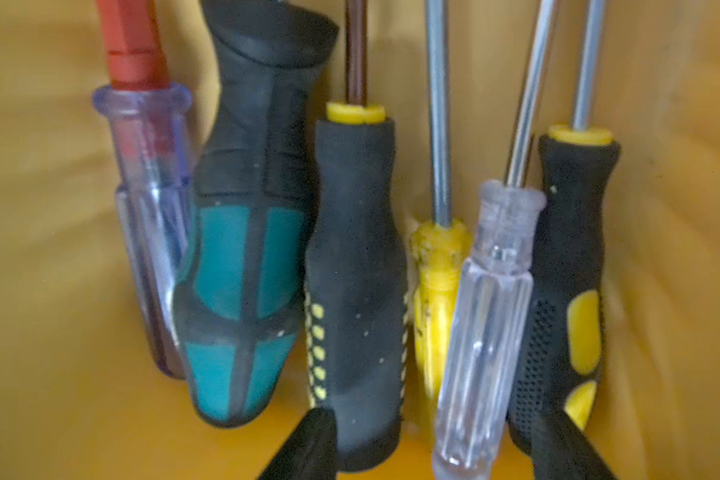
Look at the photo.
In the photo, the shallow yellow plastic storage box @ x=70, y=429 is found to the left of the gripper.
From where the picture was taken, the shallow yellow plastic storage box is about 10.4 cm away.
